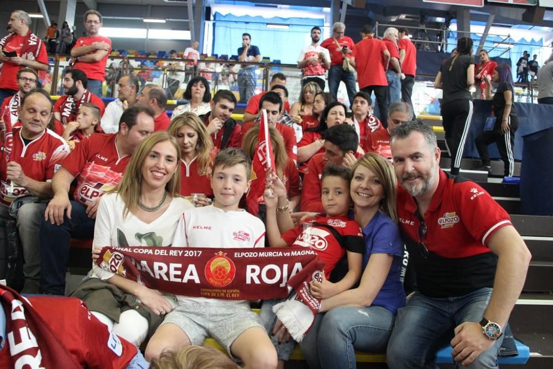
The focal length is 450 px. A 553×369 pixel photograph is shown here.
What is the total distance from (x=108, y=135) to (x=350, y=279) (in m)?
2.14

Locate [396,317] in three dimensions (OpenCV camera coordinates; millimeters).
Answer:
(626, 694, 2369)

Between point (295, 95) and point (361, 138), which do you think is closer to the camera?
point (361, 138)

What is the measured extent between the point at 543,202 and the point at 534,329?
6.13 feet

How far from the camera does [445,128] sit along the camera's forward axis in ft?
19.7

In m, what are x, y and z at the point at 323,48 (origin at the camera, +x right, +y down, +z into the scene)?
(0.78, -2.26, 7.56)

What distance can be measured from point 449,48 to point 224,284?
1725 centimetres

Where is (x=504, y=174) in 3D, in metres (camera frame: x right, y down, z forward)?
(3.15, -0.14, 6.27)

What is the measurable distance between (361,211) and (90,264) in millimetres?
1970

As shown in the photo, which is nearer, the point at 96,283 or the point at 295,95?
the point at 96,283

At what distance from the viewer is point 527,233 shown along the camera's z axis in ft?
13.6

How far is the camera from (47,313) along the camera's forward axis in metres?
1.19

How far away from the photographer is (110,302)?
2213 mm

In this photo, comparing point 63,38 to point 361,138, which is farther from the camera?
point 63,38

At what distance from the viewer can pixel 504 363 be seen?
7.75ft

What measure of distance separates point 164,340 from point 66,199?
55.7 inches

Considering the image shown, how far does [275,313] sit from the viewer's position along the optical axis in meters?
2.33

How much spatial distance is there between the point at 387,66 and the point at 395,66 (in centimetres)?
12

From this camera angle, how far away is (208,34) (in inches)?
742

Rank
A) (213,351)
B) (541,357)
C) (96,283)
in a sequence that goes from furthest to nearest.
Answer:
(541,357)
(96,283)
(213,351)

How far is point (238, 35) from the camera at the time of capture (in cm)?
1898

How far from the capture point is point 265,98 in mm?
4391

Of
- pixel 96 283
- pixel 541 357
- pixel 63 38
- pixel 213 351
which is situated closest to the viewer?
pixel 213 351
